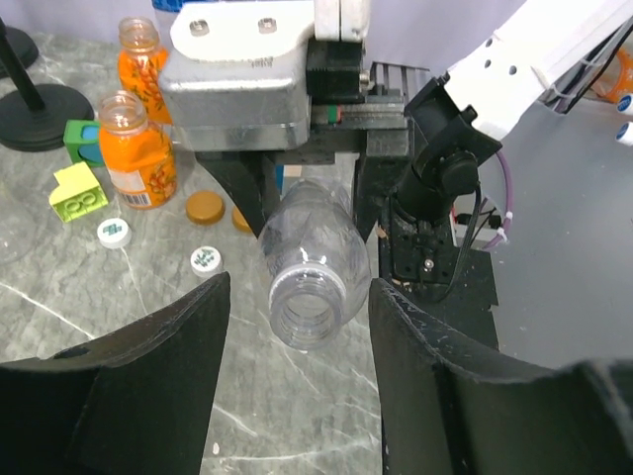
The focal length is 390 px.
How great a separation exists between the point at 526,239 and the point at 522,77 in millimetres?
221

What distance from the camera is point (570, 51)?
0.28 m

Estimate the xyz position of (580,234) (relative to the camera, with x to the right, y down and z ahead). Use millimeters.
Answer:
(324, -7, 468)

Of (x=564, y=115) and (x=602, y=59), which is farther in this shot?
(x=564, y=115)

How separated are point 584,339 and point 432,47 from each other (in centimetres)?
45.9

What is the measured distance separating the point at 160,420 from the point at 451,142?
1.010ft

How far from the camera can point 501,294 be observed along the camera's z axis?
407 mm

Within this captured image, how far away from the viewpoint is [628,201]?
51.0 cm

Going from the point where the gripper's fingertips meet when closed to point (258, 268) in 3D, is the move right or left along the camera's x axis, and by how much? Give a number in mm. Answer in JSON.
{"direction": "left", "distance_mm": 21}

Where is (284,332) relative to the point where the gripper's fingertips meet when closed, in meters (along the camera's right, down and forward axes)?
(-0.006, 0.019, 0.002)

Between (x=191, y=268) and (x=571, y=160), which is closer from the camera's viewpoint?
(x=191, y=268)

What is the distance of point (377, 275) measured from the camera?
40.7 centimetres

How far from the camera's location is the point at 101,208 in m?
0.41

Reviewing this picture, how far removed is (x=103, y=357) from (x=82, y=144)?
0.41 m

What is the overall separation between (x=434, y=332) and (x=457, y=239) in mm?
377

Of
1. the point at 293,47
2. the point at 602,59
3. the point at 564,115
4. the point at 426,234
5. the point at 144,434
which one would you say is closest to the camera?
the point at 144,434

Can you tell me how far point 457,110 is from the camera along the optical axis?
12.84 inches

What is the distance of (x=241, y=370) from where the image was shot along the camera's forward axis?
13.22 inches

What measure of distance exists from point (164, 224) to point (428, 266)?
11.06 inches

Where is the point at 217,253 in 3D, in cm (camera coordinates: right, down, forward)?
(-9.7, 1.4, 38.3)

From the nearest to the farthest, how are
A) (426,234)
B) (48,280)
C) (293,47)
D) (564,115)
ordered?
(293,47) → (48,280) → (426,234) → (564,115)

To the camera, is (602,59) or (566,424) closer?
(566,424)

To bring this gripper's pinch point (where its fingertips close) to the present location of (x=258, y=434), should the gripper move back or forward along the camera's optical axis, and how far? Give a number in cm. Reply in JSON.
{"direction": "forward", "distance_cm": 16.1}

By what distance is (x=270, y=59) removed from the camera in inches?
4.10

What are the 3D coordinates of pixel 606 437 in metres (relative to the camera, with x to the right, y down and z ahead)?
(0.025, 0.017, 0.033)

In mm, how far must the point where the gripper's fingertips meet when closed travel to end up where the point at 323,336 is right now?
22

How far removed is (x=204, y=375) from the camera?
0.375 ft
